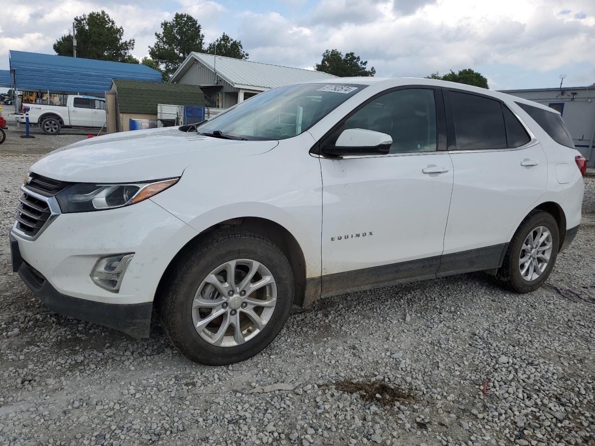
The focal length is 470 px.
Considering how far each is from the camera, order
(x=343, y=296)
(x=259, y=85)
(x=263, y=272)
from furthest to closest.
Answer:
(x=259, y=85), (x=343, y=296), (x=263, y=272)

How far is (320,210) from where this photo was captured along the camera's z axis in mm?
2977

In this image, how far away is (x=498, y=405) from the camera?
270 centimetres

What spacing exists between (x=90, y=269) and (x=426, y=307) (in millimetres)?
2726

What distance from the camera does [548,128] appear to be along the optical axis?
14.4 feet

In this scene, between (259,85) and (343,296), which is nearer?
(343,296)

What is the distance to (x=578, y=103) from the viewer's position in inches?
653

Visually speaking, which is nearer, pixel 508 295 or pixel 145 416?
pixel 145 416

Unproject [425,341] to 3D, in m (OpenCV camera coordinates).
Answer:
(0.93, 0.86, 3.44)

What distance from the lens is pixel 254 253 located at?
2807mm

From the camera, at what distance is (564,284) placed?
4.82 meters

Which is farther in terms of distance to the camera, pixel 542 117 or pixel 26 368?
pixel 542 117

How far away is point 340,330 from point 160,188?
68.5 inches

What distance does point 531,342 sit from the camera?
11.5 ft

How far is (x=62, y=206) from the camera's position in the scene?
254cm

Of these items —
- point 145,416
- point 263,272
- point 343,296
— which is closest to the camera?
point 145,416

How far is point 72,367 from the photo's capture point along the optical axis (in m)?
2.81

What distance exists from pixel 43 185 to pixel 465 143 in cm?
301

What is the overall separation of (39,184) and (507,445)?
2.95 m

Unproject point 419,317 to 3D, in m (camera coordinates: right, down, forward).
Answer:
(0.99, 0.77, 3.84)

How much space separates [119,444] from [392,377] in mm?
1585

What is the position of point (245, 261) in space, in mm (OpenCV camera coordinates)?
(-310, 227, 2807)

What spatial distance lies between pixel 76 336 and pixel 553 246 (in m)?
4.16
